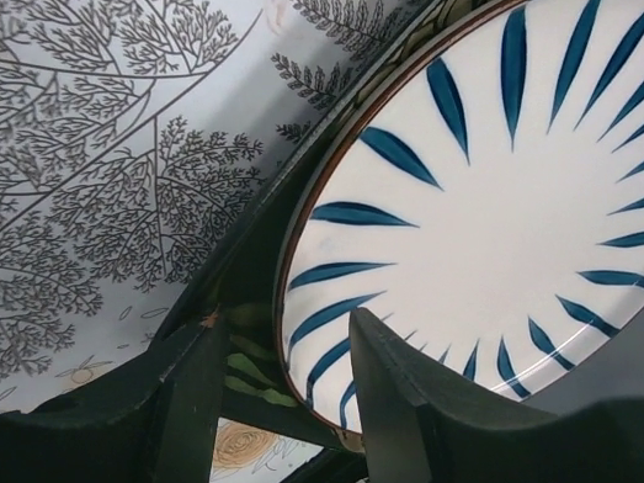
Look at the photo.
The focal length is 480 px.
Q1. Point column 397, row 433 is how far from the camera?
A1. Around 8.5cm.

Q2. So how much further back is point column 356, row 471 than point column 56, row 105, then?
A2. Around 17.1cm.

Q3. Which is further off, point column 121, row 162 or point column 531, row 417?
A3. Point column 121, row 162.

